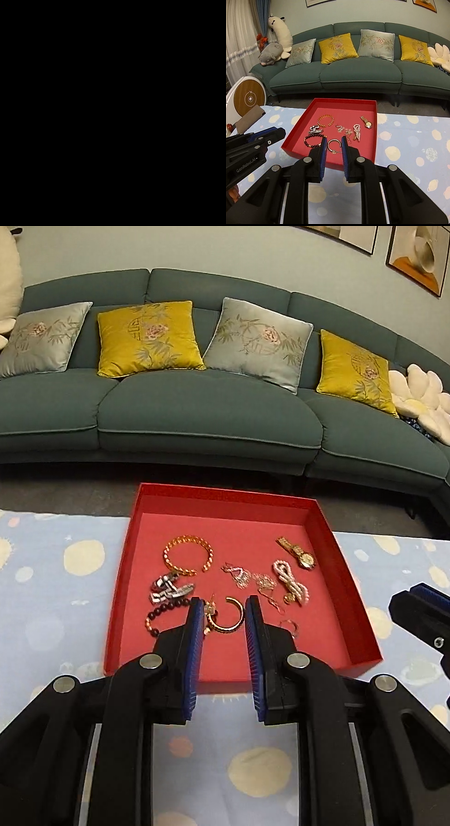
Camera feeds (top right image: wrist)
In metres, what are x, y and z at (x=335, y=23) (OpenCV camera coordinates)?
(-0.012, -1.270, 1.119)

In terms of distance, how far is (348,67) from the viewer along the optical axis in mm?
864

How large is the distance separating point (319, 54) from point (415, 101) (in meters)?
1.279

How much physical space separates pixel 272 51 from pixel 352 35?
1041 mm

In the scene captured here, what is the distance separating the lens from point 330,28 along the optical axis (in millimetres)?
1137

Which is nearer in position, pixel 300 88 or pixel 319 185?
pixel 319 185

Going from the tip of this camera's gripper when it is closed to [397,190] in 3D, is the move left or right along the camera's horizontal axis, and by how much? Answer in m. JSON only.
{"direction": "right", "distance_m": 0.040}

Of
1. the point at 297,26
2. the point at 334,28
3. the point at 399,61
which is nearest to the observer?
the point at 399,61

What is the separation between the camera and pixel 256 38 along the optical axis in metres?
0.969

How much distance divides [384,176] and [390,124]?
0.970 feet

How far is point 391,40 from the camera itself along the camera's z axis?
0.875m

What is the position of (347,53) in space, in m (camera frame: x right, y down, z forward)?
(0.112, -0.629, 1.024)

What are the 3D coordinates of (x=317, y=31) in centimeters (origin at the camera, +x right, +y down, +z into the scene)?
(-28.7, -114.9, 118.3)

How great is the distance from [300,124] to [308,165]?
282mm

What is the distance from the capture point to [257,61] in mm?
1093

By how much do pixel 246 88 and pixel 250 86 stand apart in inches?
2.63

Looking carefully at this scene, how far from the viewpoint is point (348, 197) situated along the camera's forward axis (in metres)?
0.176

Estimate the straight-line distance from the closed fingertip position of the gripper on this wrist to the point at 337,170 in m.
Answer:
0.150

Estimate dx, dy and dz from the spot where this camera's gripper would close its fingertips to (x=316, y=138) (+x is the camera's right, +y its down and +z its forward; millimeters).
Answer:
(-64, 47, 191)

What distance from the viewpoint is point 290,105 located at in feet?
4.013

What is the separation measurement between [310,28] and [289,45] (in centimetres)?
44.9

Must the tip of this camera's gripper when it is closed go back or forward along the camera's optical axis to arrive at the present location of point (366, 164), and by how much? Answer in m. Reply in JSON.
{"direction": "back", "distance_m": 0.060}

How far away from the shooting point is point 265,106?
53.9 cm

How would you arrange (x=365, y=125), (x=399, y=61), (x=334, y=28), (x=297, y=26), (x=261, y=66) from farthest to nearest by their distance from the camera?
(x=297, y=26)
(x=334, y=28)
(x=261, y=66)
(x=399, y=61)
(x=365, y=125)

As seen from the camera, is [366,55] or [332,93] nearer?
[366,55]

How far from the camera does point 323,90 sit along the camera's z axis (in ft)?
3.286
